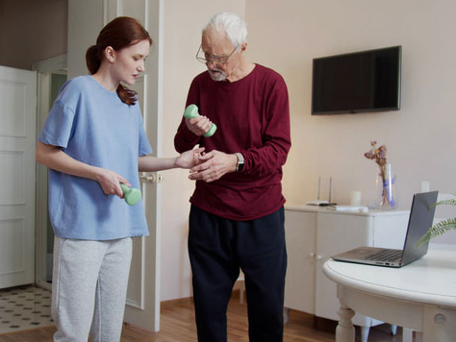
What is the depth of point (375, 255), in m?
1.819
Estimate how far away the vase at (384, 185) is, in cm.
378.3
